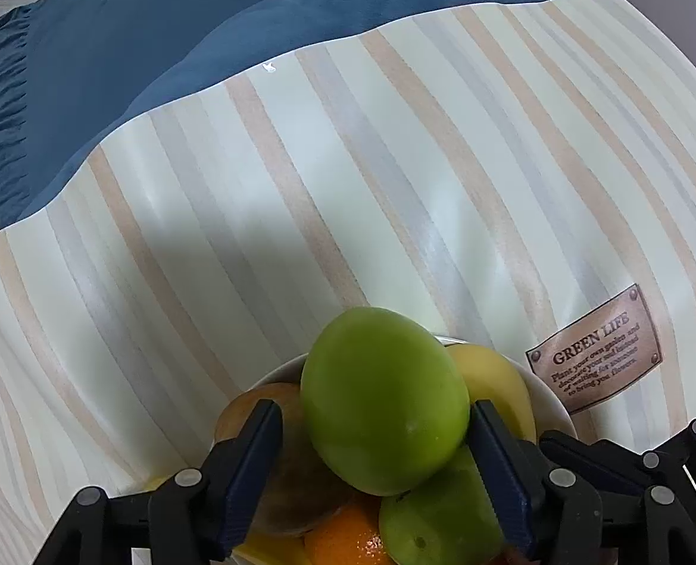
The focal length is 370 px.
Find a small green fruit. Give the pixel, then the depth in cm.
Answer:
(442, 525), 10.8 cm

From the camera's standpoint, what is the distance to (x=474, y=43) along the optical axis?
7.22 inches

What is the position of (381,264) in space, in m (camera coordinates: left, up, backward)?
(-0.017, 0.009, -0.183)

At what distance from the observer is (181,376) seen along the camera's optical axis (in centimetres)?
17.6

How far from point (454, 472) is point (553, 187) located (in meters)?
0.16

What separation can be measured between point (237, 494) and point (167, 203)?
0.517ft

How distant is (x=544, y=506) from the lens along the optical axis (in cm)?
5.8

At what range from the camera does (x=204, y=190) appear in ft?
0.59

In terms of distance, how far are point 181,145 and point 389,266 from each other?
0.13m

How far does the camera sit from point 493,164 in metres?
0.18

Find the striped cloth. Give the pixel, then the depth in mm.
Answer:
(370,172), 183 mm

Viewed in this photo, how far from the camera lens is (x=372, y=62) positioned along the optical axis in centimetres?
18.4

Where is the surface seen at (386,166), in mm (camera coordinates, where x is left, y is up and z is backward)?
(-20, 61, -183)

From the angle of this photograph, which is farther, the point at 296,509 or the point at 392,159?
the point at 392,159

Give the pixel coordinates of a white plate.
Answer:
[551,401]

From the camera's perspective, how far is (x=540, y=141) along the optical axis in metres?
0.18

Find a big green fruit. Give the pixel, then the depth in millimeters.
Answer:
[383,398], 91 millimeters

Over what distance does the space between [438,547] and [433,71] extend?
237mm

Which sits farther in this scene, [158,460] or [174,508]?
[158,460]

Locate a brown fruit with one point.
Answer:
(287, 476)

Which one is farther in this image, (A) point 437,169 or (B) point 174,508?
(A) point 437,169

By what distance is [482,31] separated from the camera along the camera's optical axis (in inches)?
7.23
